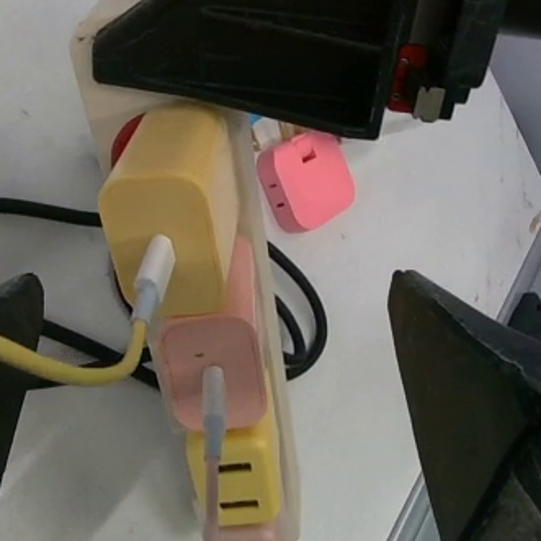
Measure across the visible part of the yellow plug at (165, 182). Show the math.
Real size ≈ 5.6 cm
Endpoints: (154, 110), (185, 314)
Apparent size = √((185 - 154)² + (314 - 110)²) = 206 px
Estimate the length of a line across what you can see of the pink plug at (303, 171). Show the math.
Real size ≈ 5.5 cm
Endpoints: (291, 140), (324, 222)
Apparent size = √((324 - 291)² + (222 - 140)²) = 88 px
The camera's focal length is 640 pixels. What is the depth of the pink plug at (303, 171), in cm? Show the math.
Distance from the camera = focal length × real size / apparent size = 640 × 5.5 / 88 = 40.0 cm
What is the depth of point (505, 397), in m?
0.085
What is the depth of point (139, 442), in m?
0.300
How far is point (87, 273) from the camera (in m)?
0.301
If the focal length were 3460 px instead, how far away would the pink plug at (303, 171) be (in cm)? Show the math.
Distance from the camera = focal length × real size / apparent size = 3460 × 5.5 / 88 = 216.2 cm
